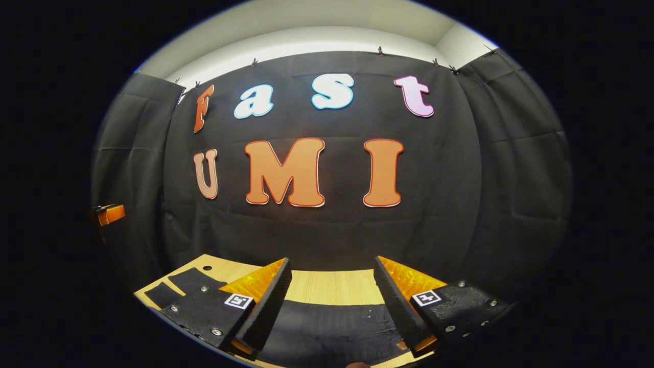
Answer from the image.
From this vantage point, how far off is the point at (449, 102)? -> 634 mm
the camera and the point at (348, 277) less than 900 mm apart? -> Yes
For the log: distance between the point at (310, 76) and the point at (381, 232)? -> 936 mm
